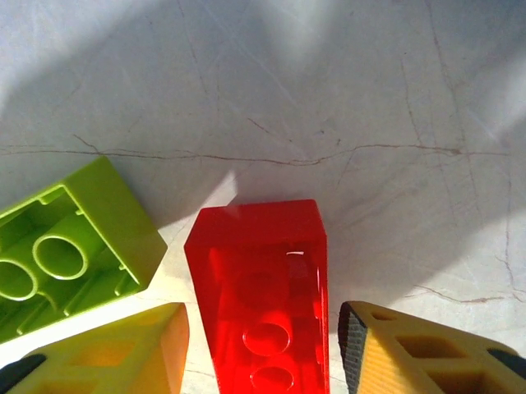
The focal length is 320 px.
**To hold on to the lime brick at (74, 246) with a single half-width crop, which side should I cut away, left or right?
[A] right
[B] left**
[A]

**Seen by the camera, which item is not farther left, the lime brick at (74, 246) or the red brick at (259, 279)?
[A] the red brick
[B] the lime brick**
[A]

